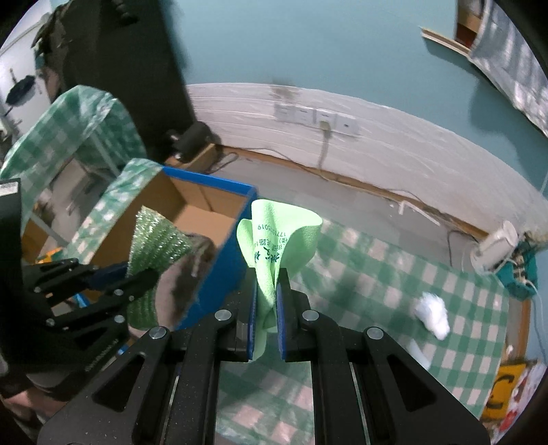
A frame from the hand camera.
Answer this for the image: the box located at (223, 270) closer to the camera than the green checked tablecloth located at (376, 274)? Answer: yes
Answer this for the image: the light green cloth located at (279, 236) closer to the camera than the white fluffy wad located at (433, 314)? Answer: yes
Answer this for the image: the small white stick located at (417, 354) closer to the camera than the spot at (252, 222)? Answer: no
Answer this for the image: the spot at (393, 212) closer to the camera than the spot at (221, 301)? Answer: no
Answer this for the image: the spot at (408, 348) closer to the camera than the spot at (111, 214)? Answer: yes
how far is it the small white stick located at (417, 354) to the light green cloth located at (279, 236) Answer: 35.0 centimetres
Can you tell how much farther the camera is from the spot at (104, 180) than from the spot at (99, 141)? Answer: 68.2 centimetres
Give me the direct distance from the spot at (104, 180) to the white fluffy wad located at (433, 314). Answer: 178.9 centimetres
